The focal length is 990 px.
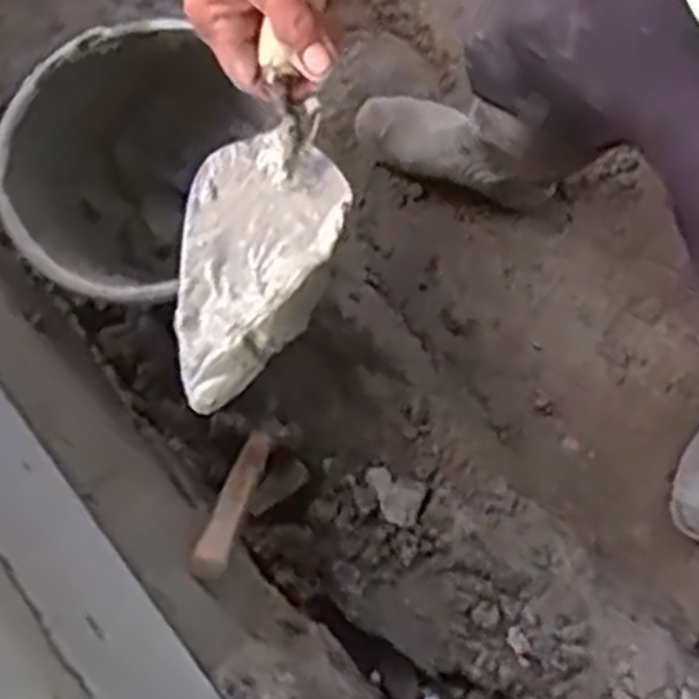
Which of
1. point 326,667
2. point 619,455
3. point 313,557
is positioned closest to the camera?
point 326,667

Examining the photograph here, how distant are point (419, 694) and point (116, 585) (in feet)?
1.590

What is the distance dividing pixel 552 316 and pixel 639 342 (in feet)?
0.382

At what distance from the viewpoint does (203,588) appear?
0.882 meters

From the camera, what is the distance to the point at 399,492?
111.0cm

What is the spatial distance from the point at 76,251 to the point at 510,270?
546 mm

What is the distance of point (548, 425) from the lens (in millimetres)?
1223

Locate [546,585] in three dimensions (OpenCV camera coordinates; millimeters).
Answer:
(220, 261, 1109)

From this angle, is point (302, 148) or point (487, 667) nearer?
point (302, 148)

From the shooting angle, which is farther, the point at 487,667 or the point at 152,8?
the point at 152,8

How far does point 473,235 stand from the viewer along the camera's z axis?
1.273m

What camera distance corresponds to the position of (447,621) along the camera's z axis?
1139 millimetres

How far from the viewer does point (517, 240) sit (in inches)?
50.52

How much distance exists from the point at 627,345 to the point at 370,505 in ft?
1.320

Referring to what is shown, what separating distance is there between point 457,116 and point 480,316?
0.258 m

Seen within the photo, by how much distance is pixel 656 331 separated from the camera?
49.47 inches

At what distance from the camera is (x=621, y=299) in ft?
4.173

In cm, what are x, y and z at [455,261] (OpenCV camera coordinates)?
(13.7, -11.4, 126.4)

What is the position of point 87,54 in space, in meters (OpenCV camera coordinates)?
(-0.265, -0.300, 0.999)

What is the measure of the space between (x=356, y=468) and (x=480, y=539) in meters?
0.160

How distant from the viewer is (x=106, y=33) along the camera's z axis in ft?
3.272

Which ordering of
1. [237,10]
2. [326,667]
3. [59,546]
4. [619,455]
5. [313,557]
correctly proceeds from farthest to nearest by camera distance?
[619,455], [313,557], [326,667], [59,546], [237,10]
